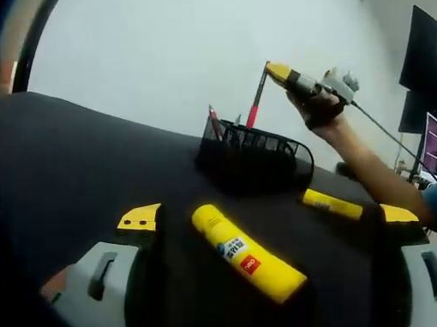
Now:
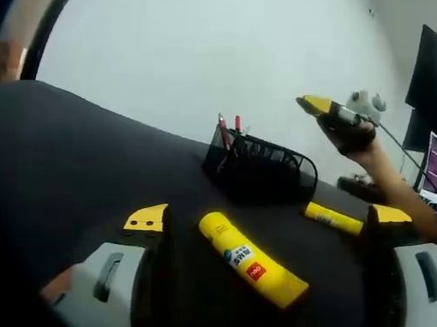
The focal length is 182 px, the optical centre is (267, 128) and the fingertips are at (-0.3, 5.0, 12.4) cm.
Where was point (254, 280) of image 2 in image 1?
[249, 273]
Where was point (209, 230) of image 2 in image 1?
[202, 224]
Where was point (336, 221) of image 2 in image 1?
[334, 206]
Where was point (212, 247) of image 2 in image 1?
[205, 241]
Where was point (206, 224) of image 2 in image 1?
[198, 217]
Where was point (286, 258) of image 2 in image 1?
[282, 249]
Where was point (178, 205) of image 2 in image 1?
[172, 201]
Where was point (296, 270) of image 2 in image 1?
[292, 262]
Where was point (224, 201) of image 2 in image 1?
[218, 194]
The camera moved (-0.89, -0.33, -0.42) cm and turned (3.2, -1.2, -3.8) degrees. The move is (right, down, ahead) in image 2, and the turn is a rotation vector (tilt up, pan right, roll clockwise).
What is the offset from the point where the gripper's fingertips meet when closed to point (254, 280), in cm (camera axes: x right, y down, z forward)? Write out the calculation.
Match in image 1: (249, 273)
Lens distortion: too large to triangulate
Depth ≈ 9.6 cm
Right of the camera ≈ -0.9 cm
Down from the camera ≈ 10.9 cm
Offset = (right, down, depth) - fingertips = (-0.9, 10.9, 9.6) - (-0.3, 5.0, 12.4) = (-0.6, 5.9, -2.8) cm
If I closed now, would that point be between the fingertips? no
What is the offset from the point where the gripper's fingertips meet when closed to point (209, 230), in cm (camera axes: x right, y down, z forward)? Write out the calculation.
Match in image 1: (202, 224)
Lens distortion: too large to triangulate
Depth ≈ 14.0 cm
Right of the camera ≈ -5.3 cm
Down from the camera ≈ 9.3 cm
Offset = (right, down, depth) - fingertips = (-5.3, 9.3, 14.0) - (-0.3, 5.0, 12.4) = (-5.0, 4.3, 1.6) cm
If I closed now, would that point be between the fingertips? no
